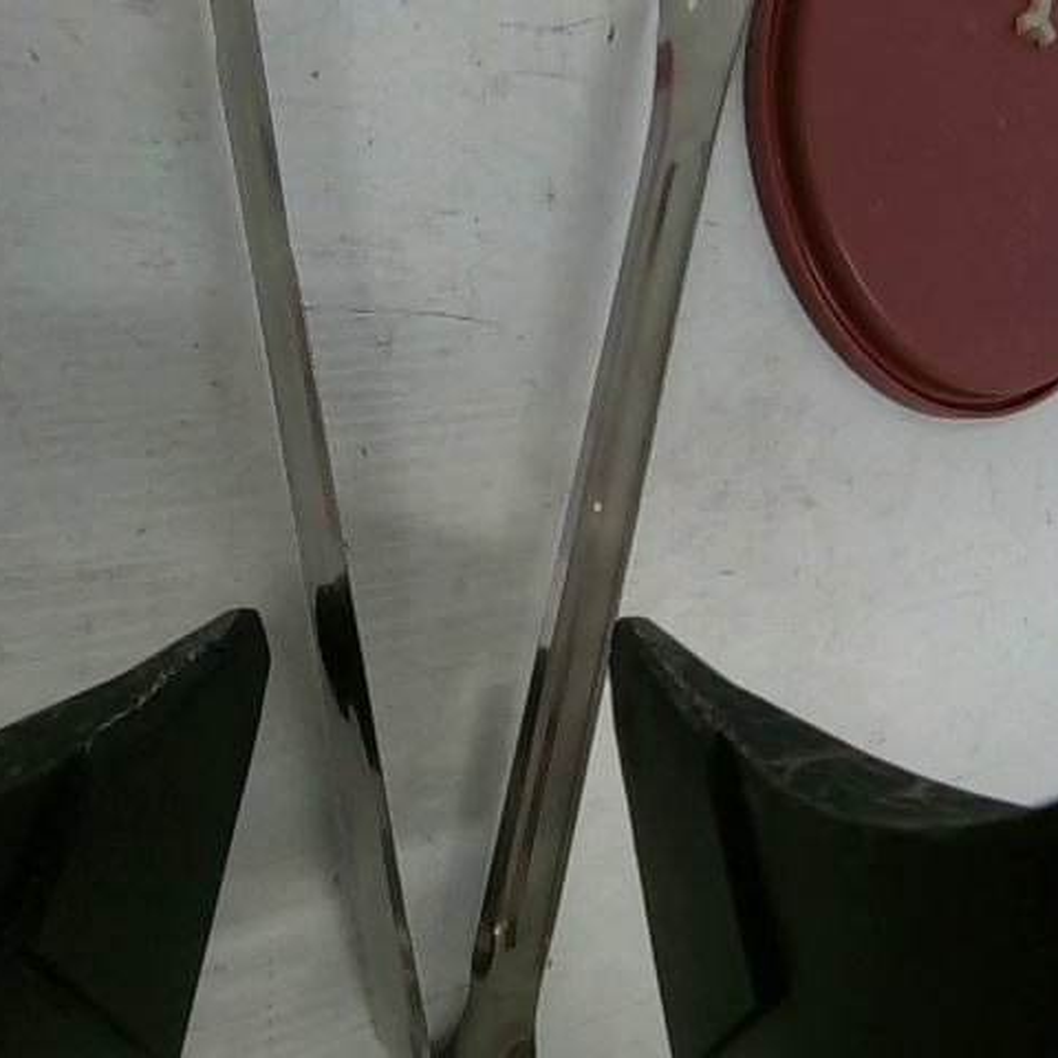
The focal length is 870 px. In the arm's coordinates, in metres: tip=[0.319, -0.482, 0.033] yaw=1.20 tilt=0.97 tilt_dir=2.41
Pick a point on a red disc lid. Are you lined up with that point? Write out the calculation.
Red disc lid: at (957, 166)
Going straight down, the gripper lands at: (397, 625)
Offset right in the picture ~ 0.135 m
Offset up in the picture ~ 0.105 m
Picture right, in the arm's axes = (cos(yaw), sin(yaw)) = (cos(1.20), sin(1.20)) = (0.362, 0.932)
Picture up, in the arm's axes = (-sin(yaw), cos(yaw)) = (-0.932, 0.362)
Move = offset right * picture right + offset up * picture up = 0.135 * (0.362, 0.932) + 0.105 * (-0.932, 0.362) = (-0.049, 0.164) m
Target = tip + move = (0.319, -0.482) + (-0.049, 0.164) = (0.270, -0.318) m
Length of the move = sqrt((-0.049)**2 + 0.164**2) = 0.171 m
Lined up (within 0.02 m)? 0.171 >= 0.02, so no
